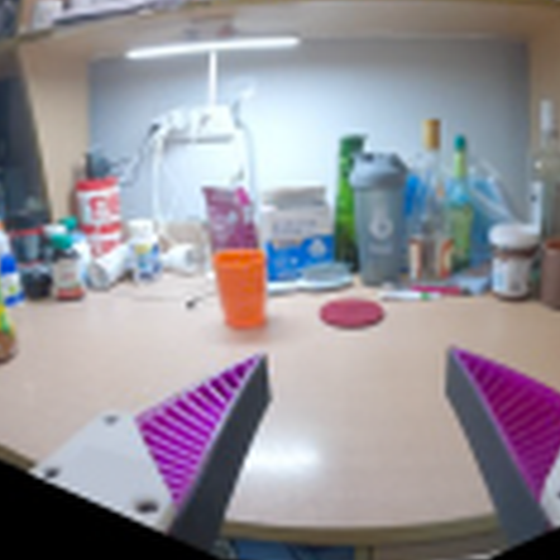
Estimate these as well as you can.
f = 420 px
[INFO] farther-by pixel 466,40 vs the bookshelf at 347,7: 28.5cm
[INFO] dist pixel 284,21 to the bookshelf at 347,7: 12.4cm
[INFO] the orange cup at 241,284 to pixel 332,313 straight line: 13.6cm
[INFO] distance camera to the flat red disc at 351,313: 59.2cm
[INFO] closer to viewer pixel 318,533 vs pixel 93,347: pixel 318,533
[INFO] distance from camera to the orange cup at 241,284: 55.9cm
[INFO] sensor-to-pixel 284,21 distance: 58.5cm
